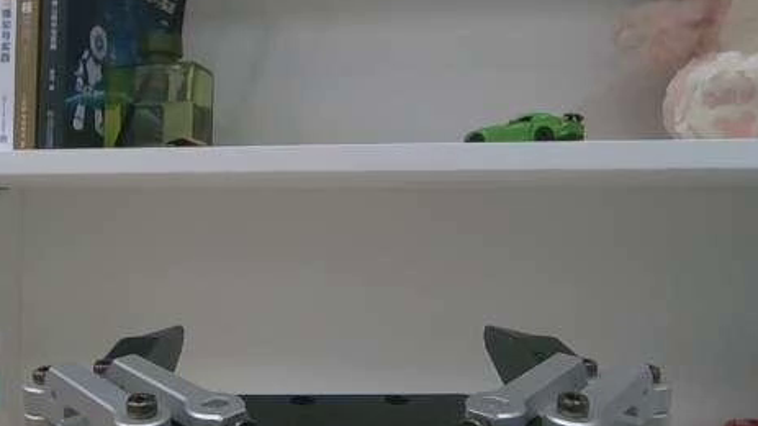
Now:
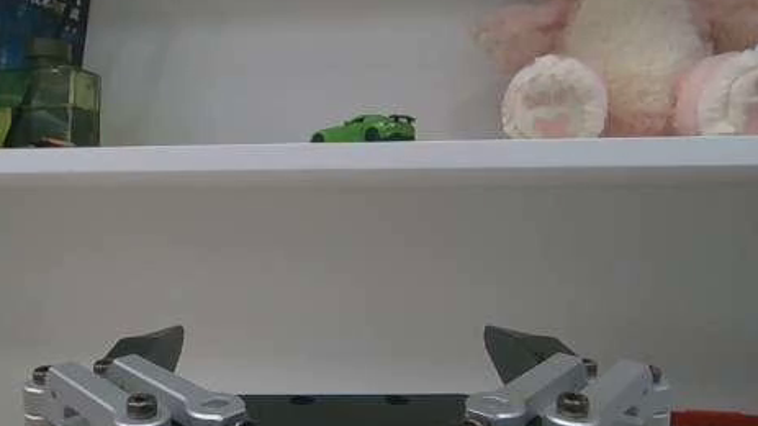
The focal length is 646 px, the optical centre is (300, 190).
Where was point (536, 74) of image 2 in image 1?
[719, 71]
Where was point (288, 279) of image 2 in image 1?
[399, 283]
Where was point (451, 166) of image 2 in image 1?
[642, 167]
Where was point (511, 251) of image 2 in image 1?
[635, 255]
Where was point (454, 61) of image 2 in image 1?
[573, 59]
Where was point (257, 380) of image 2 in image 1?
[366, 388]
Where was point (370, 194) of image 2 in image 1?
[486, 196]
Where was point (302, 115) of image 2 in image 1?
[412, 114]
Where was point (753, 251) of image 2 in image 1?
out of view
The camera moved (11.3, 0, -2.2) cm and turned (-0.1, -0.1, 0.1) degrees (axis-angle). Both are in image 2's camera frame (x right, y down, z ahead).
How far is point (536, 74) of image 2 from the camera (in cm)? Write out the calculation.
In image 1: (719, 71)
Lens distortion: small
Corrected for the turn = (719, 71) rotated by (0.1, 0.1, -0.1) degrees = (721, 69)
Shift in x = 721 - 536 = 185 px
Pixels from centre = 721 - 300 = 421 px
Depth = (focal length * move right - pixels from centre * move ahead) / shift = (646 * 11.3 - 421 * (-2.2)) / 185 = (7299.8 - (-926.2)) / 185 = 8226 / 185 = 44.5 cm
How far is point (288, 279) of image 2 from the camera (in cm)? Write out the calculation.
In image 1: (399, 283)
Lens distortion: small
Corrected for the turn = (399, 283) rotated by (0.1, 0.1, -0.1) degrees = (400, 282)
Shift in x = 400 - 288 = 112 px
Pixels from centre = 400 - 300 = 100 px
Depth = (focal length * move right - pixels from centre * move ahead) / shift = (646 * 11.3 - 100 * (-2.2)) / 112 = (7299.8 - (-220)) / 112 = 7519.8 / 112 = 67.1 cm
